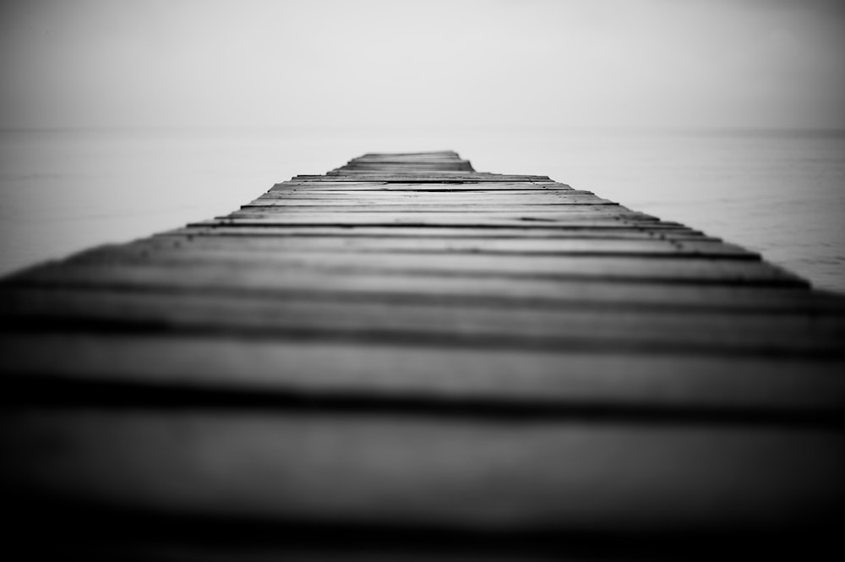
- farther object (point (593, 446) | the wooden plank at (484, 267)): wooden plank at (484, 267)
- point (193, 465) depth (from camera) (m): 0.489
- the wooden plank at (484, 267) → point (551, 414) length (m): 0.401
